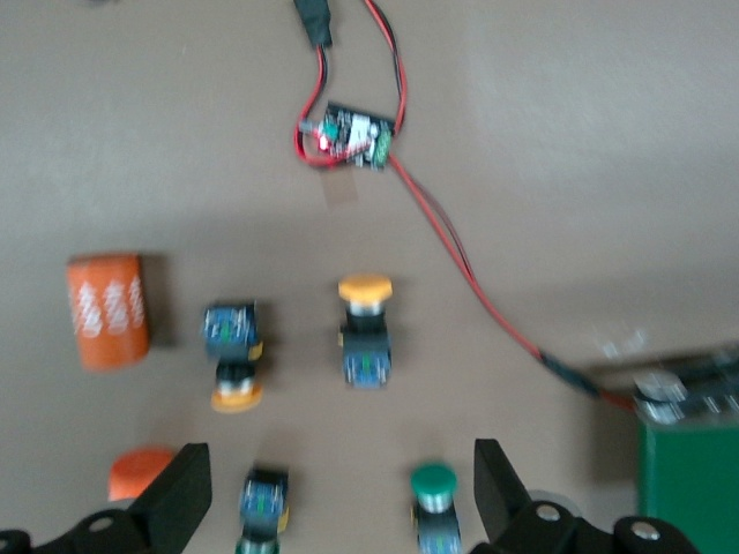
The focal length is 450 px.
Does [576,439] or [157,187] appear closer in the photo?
[157,187]

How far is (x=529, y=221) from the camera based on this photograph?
32.8 cm

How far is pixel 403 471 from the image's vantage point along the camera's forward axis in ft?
1.26

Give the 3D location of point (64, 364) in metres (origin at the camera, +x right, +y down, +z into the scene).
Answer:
(-0.259, 0.069, 0.371)

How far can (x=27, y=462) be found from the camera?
39.4 cm

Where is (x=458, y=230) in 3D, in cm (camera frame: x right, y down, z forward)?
(6.4, -3.8, 33.2)

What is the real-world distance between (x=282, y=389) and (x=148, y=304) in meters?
0.13

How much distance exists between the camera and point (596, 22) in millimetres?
295

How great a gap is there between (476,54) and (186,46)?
19.9 centimetres

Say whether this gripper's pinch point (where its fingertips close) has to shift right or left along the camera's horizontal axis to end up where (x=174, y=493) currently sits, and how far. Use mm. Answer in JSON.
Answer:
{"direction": "left", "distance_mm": 45}

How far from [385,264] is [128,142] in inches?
8.19

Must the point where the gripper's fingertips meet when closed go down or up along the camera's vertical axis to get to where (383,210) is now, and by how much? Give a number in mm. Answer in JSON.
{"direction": "up", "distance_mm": 115}

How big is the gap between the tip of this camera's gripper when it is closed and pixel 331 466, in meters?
0.24

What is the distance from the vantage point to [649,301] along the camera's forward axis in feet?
1.11

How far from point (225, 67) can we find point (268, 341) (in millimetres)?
204

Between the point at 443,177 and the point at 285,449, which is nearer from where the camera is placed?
the point at 443,177

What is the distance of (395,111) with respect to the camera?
31.3cm

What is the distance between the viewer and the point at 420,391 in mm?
366

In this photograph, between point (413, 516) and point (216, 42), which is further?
point (413, 516)

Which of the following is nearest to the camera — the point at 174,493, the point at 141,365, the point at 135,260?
the point at 174,493

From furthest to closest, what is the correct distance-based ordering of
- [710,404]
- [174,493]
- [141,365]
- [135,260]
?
[141,365]
[135,260]
[710,404]
[174,493]

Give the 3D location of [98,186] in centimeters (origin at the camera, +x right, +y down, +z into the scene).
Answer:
(-20.6, -7.2, 33.3)

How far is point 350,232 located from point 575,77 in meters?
0.19

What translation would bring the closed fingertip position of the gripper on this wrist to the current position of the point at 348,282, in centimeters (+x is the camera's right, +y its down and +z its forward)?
(-0.8, -6.2, 17.0)

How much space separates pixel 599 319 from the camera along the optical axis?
344 millimetres

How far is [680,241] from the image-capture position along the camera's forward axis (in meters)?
0.33

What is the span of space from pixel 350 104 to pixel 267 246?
12.0cm
